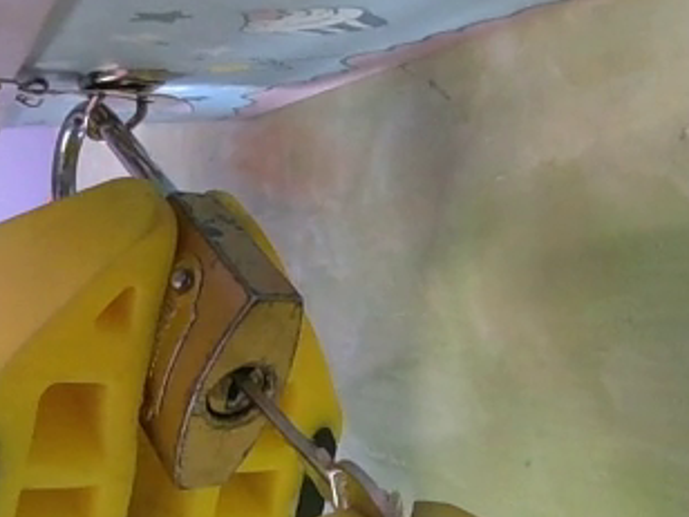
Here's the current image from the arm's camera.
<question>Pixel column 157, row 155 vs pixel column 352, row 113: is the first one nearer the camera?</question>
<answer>Nope</answer>
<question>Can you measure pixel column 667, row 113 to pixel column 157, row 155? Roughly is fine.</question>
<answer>10 inches</answer>
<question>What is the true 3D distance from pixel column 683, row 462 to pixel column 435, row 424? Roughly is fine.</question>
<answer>2 inches</answer>
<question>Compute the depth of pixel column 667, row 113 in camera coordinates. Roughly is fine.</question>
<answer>4 inches</answer>
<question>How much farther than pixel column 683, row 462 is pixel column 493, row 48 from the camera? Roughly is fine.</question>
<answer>1 inch</answer>
